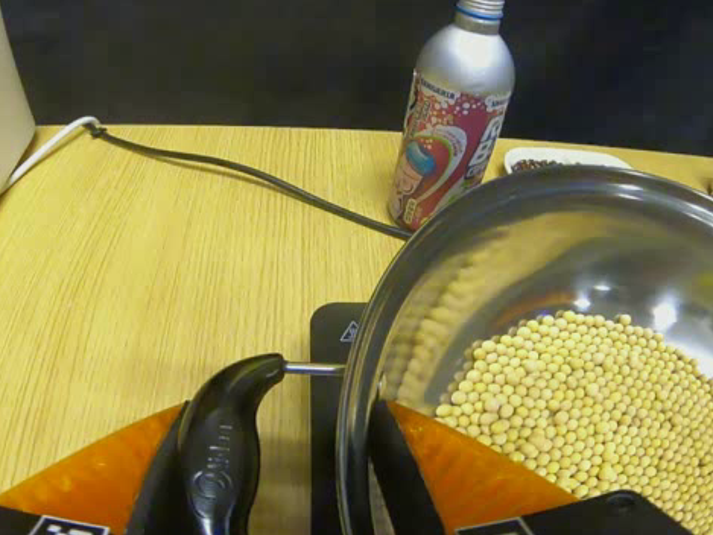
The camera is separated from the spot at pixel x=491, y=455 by 117 millimeters.
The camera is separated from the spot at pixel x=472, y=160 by 291 millimeters.
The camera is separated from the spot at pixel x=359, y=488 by 115 millimeters.
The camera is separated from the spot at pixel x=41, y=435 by 198 millimeters.
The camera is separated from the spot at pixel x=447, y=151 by 286 millimeters.
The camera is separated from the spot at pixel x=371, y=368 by 139 millimeters.
